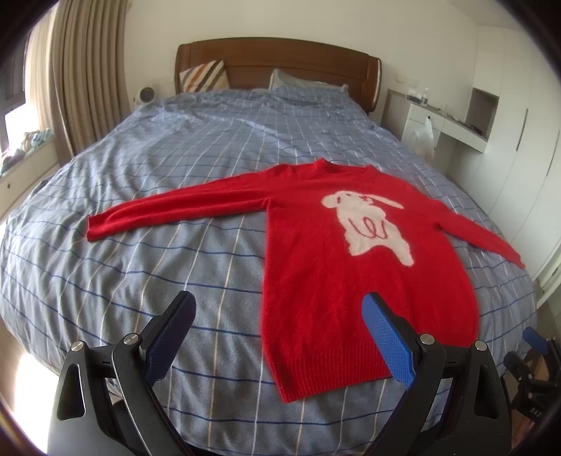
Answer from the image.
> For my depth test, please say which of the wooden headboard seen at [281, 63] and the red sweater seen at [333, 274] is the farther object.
wooden headboard
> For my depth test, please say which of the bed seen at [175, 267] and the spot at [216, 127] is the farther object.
spot at [216, 127]
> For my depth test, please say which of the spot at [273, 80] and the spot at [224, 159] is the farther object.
spot at [273, 80]
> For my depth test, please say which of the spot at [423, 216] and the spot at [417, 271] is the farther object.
spot at [423, 216]
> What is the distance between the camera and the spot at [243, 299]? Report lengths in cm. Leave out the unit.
23.3
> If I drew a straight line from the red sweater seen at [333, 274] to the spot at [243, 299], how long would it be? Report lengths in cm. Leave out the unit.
11.4
